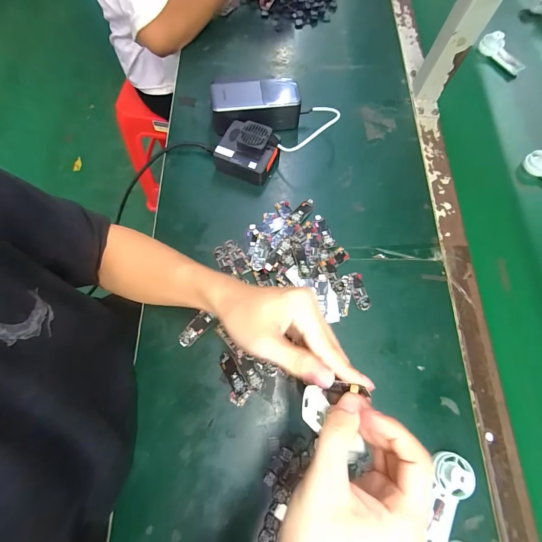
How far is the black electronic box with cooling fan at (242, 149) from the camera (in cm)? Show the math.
Opposite edges: (220, 140), (276, 163)
Real size ≈ 8.8 cm
Apparent size = √((276 - 220)² + (163 - 140)²) = 61 px
Focal length ≈ 300 px
Depth = focal length · real size / apparent size = 300 · 8.8 / 61 = 43.3 cm
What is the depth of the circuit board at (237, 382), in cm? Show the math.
Opposite edges: (227, 352), (242, 406)
Real size ≈ 6.6 cm
Apparent size = √((242 - 227)² + (406 - 352)²) = 56 px
Depth = focal length · real size / apparent size = 300 · 6.6 / 56 = 35.4 cm
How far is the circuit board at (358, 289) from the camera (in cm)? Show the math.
Opposite edges: (352, 273), (365, 310)
Real size ≈ 5.2 cm
Apparent size = √((365 - 352)² + (310 - 273)²) = 39 px
Depth = focal length · real size / apparent size = 300 · 5.2 / 39 = 40.0 cm
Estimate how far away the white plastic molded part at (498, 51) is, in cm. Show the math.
Opposite edges: (484, 35), (521, 71)
Real size ≈ 9.3 cm
Apparent size = √((521 - 484)² + (71 - 35)²) = 52 px
Depth = focal length · real size / apparent size = 300 · 9.3 / 52 = 53.7 cm
